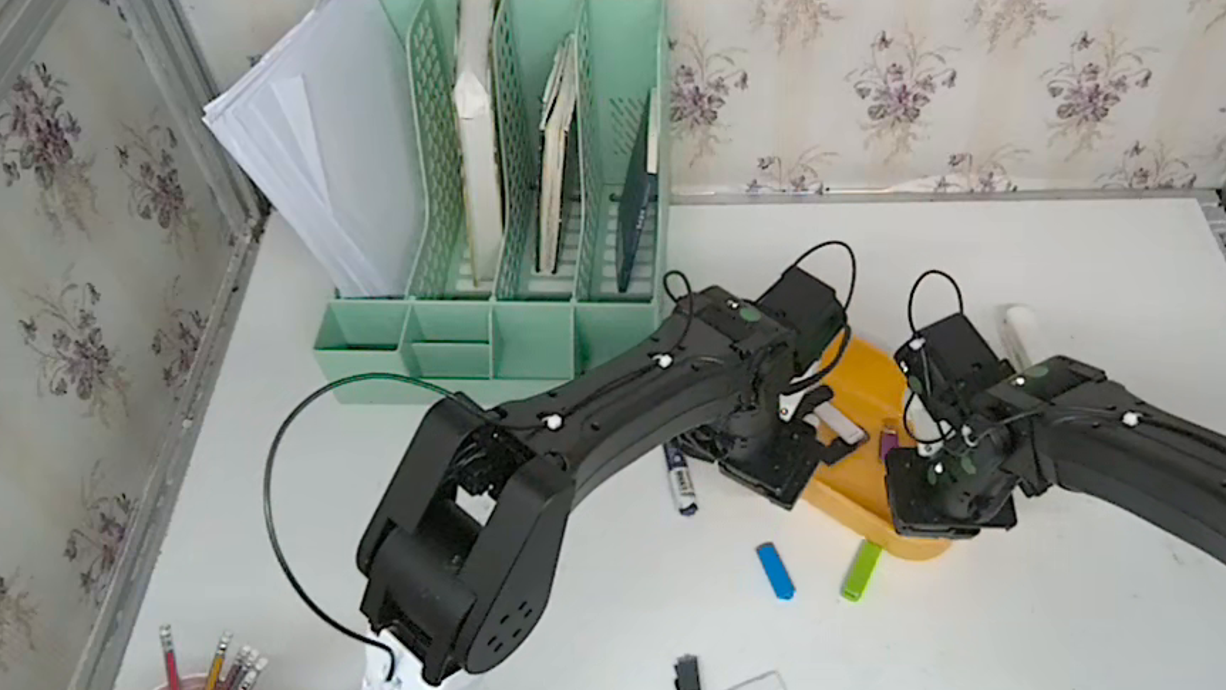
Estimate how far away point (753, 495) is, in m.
0.860
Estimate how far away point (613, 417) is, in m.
0.597
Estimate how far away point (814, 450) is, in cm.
86.6
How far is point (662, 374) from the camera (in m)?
0.637
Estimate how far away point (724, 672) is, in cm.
87.5
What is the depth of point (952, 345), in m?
0.761
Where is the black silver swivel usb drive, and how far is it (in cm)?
(687, 673), 87.3 cm
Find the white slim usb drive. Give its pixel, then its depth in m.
(837, 670), 0.882 m
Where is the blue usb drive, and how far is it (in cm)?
(768, 554), 94.5 cm
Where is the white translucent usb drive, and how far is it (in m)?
(757, 689), 0.867 m
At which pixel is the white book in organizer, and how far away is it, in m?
(484, 246), 1.075 m
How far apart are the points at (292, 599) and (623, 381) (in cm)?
21.4
